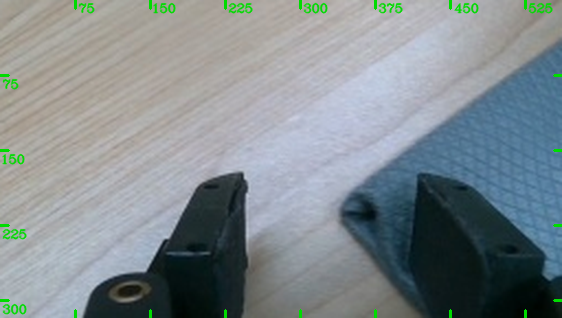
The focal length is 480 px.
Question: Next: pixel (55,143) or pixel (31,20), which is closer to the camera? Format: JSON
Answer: {"answer": "pixel (55,143)"}

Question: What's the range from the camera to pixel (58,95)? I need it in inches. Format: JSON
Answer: {"answer_in": 5.4}

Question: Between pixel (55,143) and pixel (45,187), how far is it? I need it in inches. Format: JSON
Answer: {"answer_in": 0.5}

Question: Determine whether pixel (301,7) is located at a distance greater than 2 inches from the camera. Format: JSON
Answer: {"answer": true}

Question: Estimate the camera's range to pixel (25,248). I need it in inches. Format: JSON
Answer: {"answer_in": 4.6}

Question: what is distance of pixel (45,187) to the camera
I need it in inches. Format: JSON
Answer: {"answer_in": 4.9}

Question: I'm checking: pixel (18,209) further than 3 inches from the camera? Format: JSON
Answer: {"answer": true}

